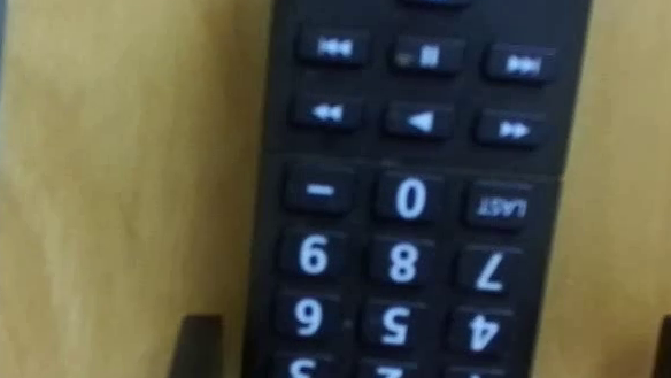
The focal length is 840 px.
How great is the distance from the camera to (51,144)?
158 mm

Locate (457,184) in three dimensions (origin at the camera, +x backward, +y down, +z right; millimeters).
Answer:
(-138, -1, 19)

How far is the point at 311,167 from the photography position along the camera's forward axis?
0.135m

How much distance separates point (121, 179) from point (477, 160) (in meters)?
0.067

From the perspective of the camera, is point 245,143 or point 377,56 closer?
point 377,56

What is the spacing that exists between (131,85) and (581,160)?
8.6 cm

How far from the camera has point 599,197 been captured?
0.543ft

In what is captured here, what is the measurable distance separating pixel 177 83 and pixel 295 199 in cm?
3.9

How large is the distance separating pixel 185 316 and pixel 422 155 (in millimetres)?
59

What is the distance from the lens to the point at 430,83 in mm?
135

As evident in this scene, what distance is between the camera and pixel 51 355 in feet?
0.535

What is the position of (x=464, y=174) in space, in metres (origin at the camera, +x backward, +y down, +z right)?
(-0.138, -0.002, 0.020)

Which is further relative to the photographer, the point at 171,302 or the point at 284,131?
the point at 171,302

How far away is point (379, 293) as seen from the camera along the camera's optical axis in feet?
0.456

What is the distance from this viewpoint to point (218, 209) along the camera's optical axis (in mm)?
161

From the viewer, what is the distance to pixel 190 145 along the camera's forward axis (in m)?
0.159
